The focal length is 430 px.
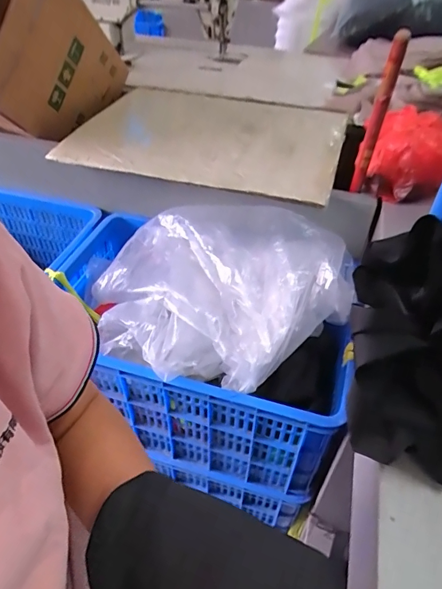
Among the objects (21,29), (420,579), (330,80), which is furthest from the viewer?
(330,80)

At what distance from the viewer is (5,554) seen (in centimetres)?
23.5

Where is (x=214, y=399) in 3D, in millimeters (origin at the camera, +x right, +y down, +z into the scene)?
(-10, 167, 675)

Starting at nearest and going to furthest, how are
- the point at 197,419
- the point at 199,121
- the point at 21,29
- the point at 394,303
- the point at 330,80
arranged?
the point at 394,303, the point at 197,419, the point at 21,29, the point at 199,121, the point at 330,80

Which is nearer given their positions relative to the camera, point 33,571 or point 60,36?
point 33,571

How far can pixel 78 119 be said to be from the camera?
1.065 metres

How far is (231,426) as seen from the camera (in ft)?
2.437

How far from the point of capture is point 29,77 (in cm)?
88.4

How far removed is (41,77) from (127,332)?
23.46 inches

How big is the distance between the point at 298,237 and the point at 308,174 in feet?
0.529

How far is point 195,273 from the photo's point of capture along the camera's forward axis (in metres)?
0.801

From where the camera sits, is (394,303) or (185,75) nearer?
(394,303)

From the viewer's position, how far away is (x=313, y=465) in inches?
30.60

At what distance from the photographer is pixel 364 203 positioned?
31.77 inches

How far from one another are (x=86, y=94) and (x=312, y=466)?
39.00 inches

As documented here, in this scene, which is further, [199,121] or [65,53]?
[199,121]

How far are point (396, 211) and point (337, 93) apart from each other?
548mm

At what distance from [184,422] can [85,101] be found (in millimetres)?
818

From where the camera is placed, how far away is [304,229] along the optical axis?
0.756 meters

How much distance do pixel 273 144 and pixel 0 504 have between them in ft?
2.841

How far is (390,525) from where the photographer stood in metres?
0.407

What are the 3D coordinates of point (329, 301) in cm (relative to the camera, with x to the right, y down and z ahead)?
(18.6, 1.2, 73.0)

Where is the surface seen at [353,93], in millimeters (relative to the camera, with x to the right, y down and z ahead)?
(340, -518, 1095)
